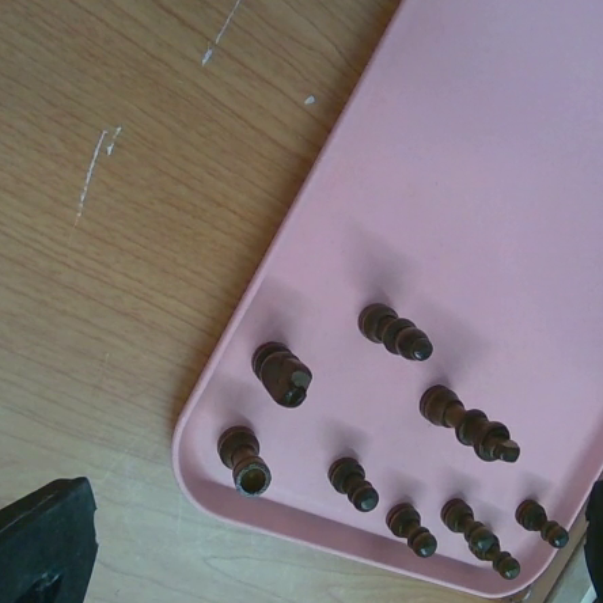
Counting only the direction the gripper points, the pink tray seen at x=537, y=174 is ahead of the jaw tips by 18 cm.
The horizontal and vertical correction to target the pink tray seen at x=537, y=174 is 9 cm right and 3 cm up.
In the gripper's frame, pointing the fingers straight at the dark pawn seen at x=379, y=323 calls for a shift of 2 cm right and 2 cm down.
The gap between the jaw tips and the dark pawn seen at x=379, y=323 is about 13 cm.
